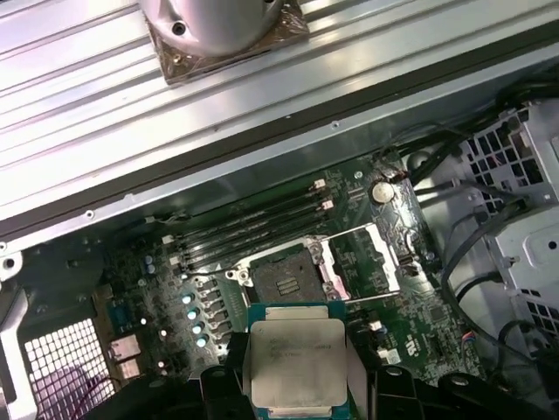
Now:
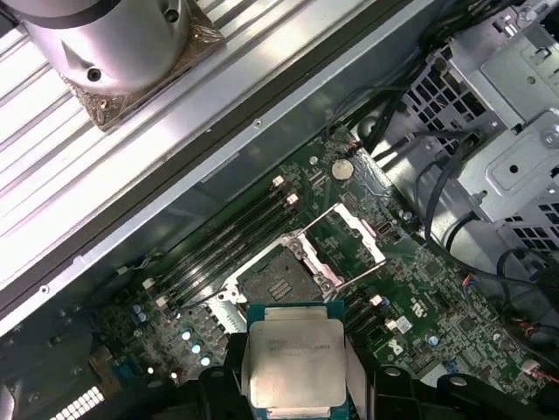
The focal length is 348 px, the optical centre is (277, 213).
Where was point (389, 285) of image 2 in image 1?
[392, 316]
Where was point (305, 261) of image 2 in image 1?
[320, 267]
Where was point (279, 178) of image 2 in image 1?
[322, 182]
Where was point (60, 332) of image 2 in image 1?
[78, 257]
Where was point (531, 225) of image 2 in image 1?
[546, 303]
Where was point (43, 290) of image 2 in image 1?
[88, 214]
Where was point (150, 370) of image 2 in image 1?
[143, 321]
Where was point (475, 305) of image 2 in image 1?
[467, 362]
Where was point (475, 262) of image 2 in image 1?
[479, 321]
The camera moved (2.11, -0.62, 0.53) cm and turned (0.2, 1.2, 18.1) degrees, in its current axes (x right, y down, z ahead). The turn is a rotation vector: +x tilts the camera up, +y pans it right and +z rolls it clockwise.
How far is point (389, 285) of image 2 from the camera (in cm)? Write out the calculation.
In image 1: (392, 316)
Lens distortion: small
With the camera's turn undone = (392, 316) rotated by (-0.2, -1.2, -18.1) degrees = (410, 277)
Disparity in x = 410 - 389 = 21 px
Pixels from centre = 410 - 277 = 133 px
Depth = (focal length × move right - pixels from centre × move ahead) / disparity = (348 × 2.11 - 133 × 0.53) / 21 = (734.28 - 70.49) / 21 = 663.79 / 21 = 31.6 cm
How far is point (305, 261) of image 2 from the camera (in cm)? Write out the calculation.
In image 1: (320, 267)
Lens distortion: small
With the camera's turn undone = (320, 267) rotated by (-0.2, -1.2, -18.1) degrees = (328, 253)
Disparity in x = 328 - 305 = 23 px
Pixels from centre = 328 - 277 = 51 px
Depth = (focal length × move right - pixels from centre × move ahead) / disparity = (348 × 2.11 - 51 × 0.53) / 23 = (734.28 - 27.03) / 23 = 707.25 / 23 = 30.8 cm
